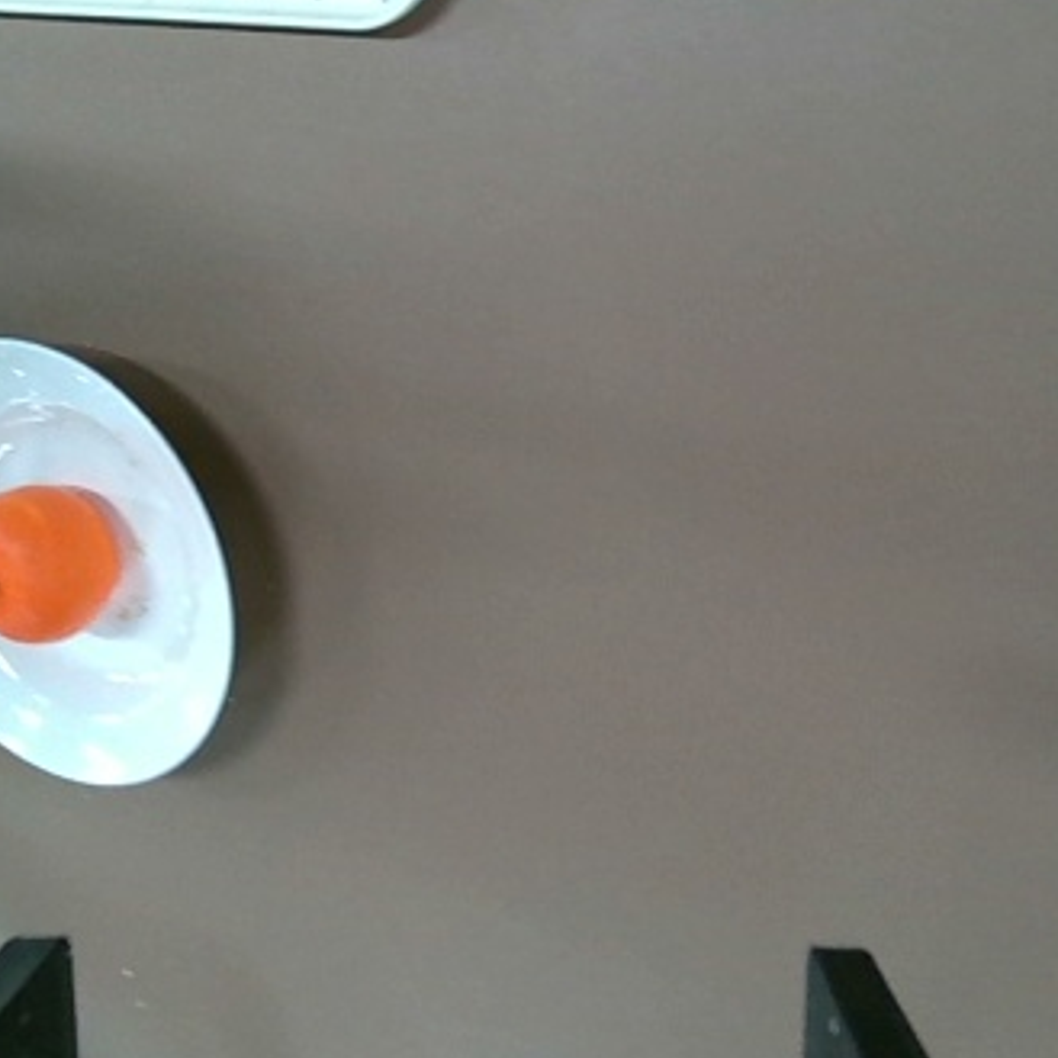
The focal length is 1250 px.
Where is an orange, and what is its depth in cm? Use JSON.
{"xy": [43, 557], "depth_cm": 56.3}
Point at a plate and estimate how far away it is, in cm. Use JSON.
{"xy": [107, 709], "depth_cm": 63.0}
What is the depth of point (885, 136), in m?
0.414
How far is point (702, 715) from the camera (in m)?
0.508
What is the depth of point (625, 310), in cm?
47.0
